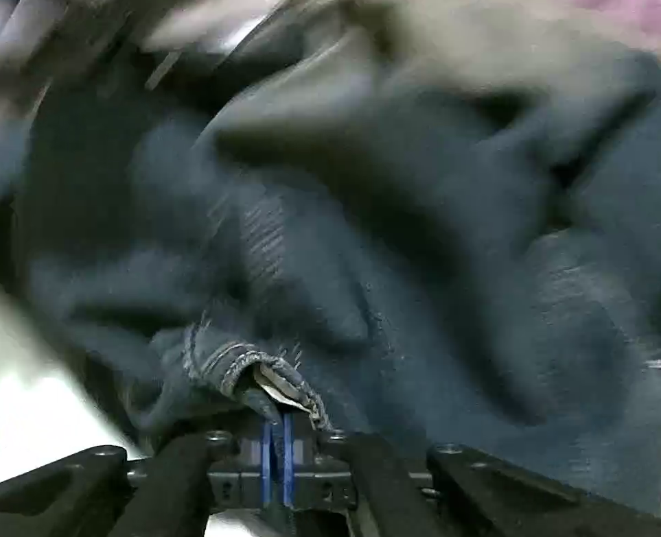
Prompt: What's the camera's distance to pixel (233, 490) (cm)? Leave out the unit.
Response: 8.7

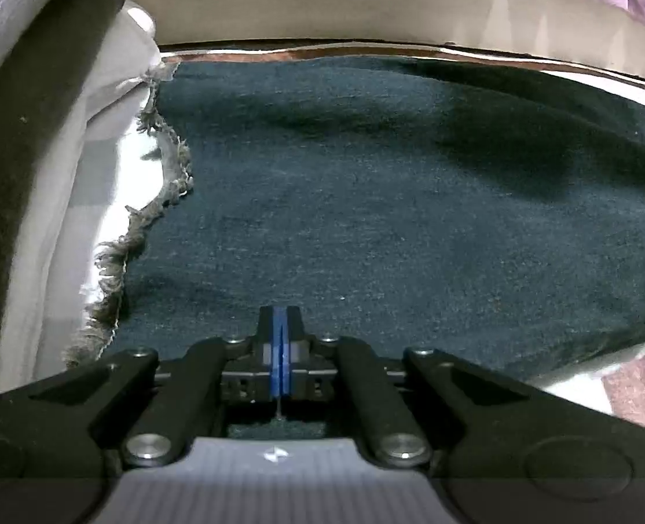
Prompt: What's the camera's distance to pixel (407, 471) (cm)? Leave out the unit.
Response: 5.9

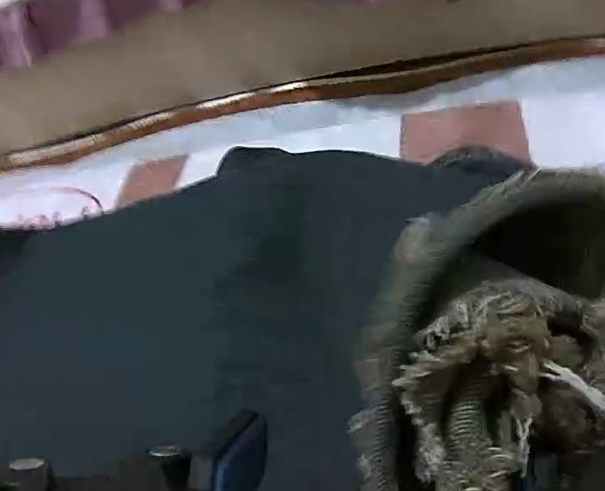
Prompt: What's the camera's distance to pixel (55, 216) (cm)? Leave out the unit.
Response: 40.2

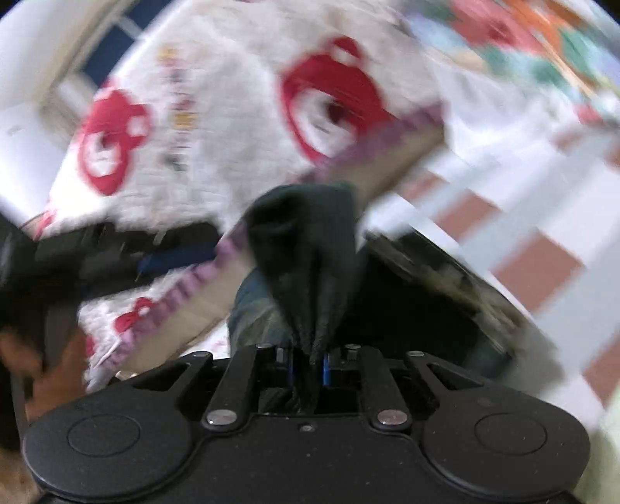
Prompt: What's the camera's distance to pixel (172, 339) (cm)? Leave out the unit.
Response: 66.8

